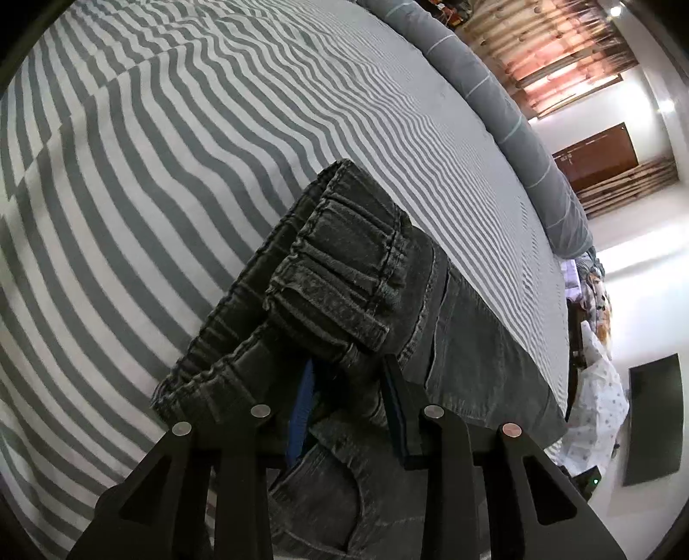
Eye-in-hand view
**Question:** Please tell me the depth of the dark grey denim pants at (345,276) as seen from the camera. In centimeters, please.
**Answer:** 11.2 cm

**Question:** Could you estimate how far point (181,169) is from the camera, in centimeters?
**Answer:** 10.5 cm

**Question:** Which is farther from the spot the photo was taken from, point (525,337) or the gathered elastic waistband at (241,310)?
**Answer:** Point (525,337)

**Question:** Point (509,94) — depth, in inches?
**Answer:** 76.7 in

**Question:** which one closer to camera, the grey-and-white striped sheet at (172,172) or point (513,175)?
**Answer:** The grey-and-white striped sheet at (172,172)

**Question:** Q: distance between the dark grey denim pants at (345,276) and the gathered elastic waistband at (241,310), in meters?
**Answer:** 0.047 m

